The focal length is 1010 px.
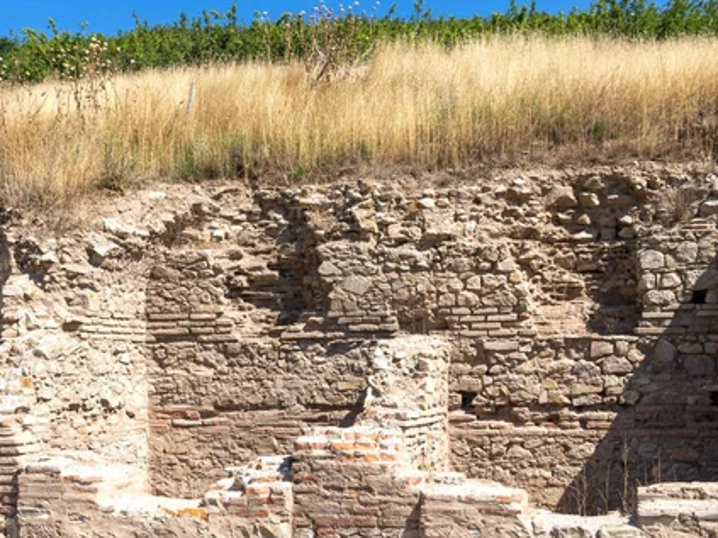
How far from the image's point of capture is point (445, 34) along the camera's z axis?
16.5 m

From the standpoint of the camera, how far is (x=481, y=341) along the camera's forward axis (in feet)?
28.0

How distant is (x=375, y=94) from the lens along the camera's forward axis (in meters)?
10.8

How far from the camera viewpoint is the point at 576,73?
34.9 ft

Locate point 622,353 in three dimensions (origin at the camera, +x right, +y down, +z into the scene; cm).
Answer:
(215, 69, 831)

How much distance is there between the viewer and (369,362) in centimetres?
859

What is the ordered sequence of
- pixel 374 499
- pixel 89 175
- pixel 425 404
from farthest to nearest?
1. pixel 89 175
2. pixel 425 404
3. pixel 374 499

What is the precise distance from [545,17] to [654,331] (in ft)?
32.8

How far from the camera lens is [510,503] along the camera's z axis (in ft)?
20.6

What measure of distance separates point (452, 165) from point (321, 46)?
4.12 m

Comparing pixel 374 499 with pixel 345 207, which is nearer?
pixel 374 499

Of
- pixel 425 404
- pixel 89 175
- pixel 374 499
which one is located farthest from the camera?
pixel 89 175

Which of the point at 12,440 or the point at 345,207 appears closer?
the point at 12,440

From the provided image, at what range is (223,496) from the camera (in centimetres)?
672

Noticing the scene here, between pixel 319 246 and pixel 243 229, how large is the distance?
0.98 metres

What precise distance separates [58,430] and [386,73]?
598cm

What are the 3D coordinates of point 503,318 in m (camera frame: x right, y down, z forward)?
(1.21, 0.41, 8.52)

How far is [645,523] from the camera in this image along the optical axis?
6.11 meters

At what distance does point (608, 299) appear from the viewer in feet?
29.0

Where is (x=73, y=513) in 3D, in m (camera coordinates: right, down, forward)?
(-1.97, 1.69, 6.92)

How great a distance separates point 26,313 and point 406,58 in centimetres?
628

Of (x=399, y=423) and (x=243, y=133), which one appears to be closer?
(x=399, y=423)

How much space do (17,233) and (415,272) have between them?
11.5 feet
